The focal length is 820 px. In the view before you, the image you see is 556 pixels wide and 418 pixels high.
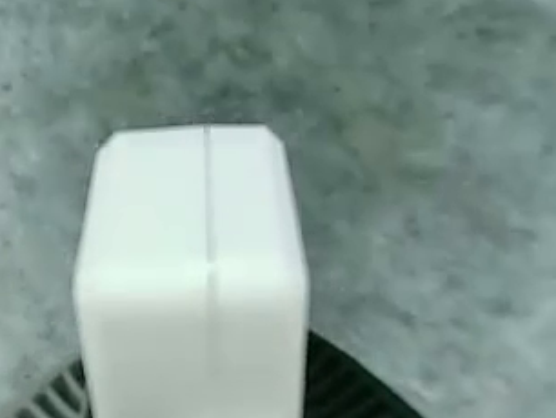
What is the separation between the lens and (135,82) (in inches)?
4.69

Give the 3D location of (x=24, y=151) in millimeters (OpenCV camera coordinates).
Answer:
(-38, -9, 120)

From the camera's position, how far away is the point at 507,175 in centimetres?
13.0

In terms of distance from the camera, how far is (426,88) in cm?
12.5

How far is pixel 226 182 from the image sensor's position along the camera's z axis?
0.09m

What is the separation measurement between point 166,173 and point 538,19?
0.07m

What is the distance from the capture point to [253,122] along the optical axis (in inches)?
4.84

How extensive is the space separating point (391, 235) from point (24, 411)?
0.06 metres

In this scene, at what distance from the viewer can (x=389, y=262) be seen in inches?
5.22

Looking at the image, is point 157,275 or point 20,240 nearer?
point 157,275

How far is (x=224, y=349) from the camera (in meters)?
0.08

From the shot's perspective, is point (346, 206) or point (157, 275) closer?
point (157, 275)

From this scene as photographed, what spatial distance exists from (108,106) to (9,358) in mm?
44

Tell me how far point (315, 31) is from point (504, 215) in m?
0.04

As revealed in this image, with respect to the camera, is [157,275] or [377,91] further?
[377,91]

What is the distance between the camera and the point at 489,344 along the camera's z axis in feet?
0.46

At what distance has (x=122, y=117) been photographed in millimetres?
121

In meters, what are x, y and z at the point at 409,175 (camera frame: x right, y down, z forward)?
(0.020, -0.005, 0.129)

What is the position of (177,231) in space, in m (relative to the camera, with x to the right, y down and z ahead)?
(-0.010, 0.002, 0.084)

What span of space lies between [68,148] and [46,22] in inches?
0.72
